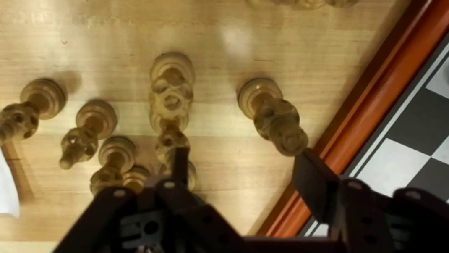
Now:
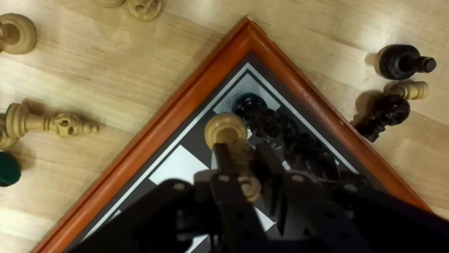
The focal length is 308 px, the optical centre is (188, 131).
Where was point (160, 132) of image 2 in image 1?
[359, 132]
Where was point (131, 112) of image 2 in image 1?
[310, 116]
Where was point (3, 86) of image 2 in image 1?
hidden
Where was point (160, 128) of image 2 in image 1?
[359, 128]
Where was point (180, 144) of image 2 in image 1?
[387, 137]
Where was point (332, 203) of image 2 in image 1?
on the gripper
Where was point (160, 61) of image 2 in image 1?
[338, 48]
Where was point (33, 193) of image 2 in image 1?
hidden
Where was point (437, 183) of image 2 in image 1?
out of view
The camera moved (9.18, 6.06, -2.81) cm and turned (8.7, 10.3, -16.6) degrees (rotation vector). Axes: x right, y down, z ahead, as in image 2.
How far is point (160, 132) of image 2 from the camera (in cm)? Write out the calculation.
Same point in image 1: (359, 132)
Lens distortion: small
With the camera's turn undone = (359, 132) rotated by (-8.7, -10.3, 16.6) degrees = (283, 216)
Disparity in x = 283 - 160 = 123 px
Pixels from centre = 283 - 188 = 95 px
Depth = (focal length * move right - pixels from centre * move ahead) / disparity = (308 * 9.18 - 95 * (-2.81)) / 123 = (2827.44 - (-266.95)) / 123 = 3094.39 / 123 = 25.2 cm
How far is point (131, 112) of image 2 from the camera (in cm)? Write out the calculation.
Same point in image 1: (310, 116)
Lens distortion: small
With the camera's turn undone = (310, 116) rotated by (-8.7, -10.3, 16.6) degrees = (244, 188)
Disparity in x = 244 - 131 = 113 px
Pixels from centre = 244 - 188 = 56 px
Depth = (focal length * move right - pixels from centre * move ahead) / disparity = (308 * 9.18 - 56 * (-2.81)) / 113 = (2827.44 - (-157.36)) / 113 = 2984.8 / 113 = 26.4 cm
